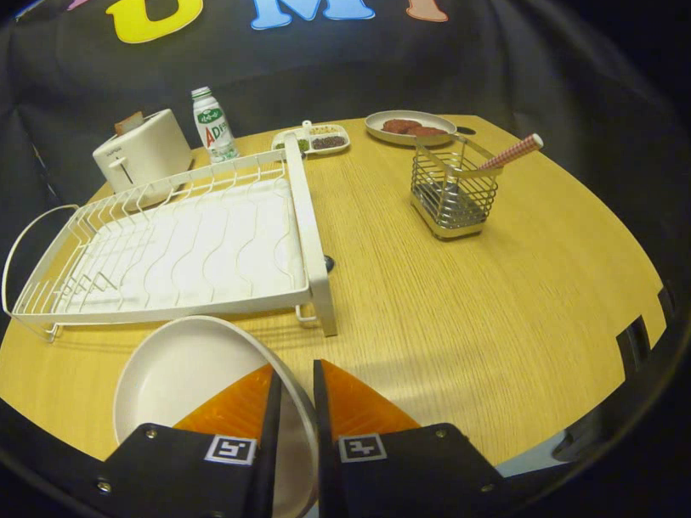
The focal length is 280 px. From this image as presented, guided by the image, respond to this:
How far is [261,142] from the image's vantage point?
22.83 inches

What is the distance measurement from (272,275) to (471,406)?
0.237m

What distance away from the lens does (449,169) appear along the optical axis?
0.239 metres

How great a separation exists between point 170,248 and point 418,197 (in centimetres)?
33.7

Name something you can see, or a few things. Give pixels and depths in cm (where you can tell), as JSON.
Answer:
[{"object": "wooden table", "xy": [472, 313], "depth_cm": 24.0}, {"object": "sectioned snack dish", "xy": [314, 140], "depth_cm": 52.2}, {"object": "wire basket", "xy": [453, 193]}, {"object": "white toaster", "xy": [143, 154], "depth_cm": 33.6}, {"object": "small bottle", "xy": [212, 125], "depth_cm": 39.7}, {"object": "white dish rack", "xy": [192, 250], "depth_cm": 31.4}]

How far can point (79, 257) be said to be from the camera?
311mm

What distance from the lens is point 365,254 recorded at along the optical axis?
0.307 metres

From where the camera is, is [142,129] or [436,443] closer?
[436,443]

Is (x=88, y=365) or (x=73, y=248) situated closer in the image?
(x=88, y=365)

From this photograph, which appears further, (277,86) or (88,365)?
(277,86)

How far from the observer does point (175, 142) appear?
0.439m

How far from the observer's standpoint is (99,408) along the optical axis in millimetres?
156

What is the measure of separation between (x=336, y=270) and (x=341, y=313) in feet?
0.197

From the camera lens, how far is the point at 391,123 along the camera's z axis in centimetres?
55.4

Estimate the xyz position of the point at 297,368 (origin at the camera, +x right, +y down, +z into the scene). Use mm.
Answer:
(-36, 103, 210)

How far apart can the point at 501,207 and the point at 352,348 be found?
12.21 inches

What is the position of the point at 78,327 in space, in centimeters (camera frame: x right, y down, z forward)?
(-34.7, 11.0, 23.0)

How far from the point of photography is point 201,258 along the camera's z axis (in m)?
0.302
